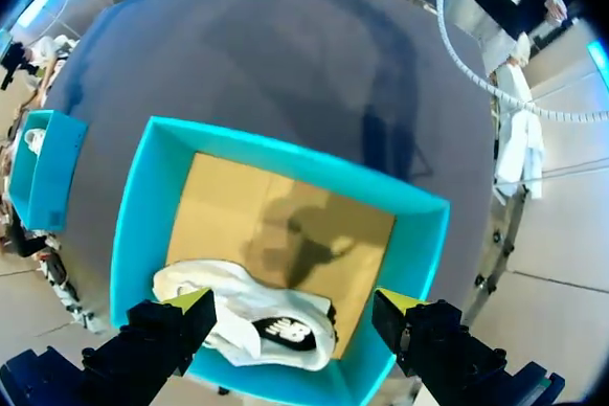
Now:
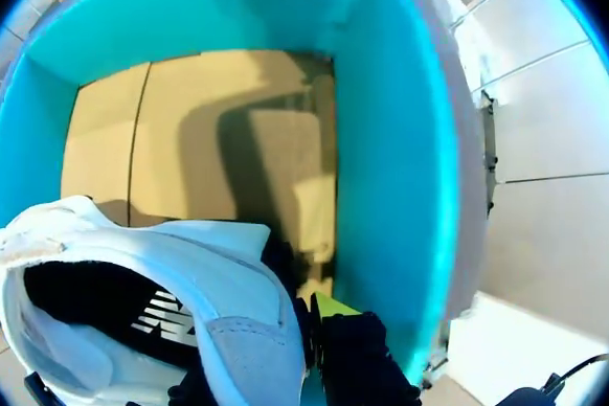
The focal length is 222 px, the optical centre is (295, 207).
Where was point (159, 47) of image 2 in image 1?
[286, 172]
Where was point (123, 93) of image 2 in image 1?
[248, 188]
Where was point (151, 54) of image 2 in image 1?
[277, 170]
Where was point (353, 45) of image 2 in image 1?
[409, 235]
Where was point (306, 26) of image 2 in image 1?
[389, 205]
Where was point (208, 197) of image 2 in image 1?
[300, 286]
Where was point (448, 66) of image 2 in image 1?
[475, 217]
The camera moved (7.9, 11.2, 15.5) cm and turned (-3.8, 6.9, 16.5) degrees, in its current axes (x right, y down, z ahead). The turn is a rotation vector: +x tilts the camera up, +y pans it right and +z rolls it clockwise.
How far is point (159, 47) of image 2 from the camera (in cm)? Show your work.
Match in image 1: (286, 172)
Lens distortion: too large to triangulate
Depth by eye ≈ 15.7 cm
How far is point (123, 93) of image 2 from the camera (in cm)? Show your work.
Match in image 1: (248, 188)
Lens distortion: too large to triangulate
Depth by eye ≈ 17.6 cm
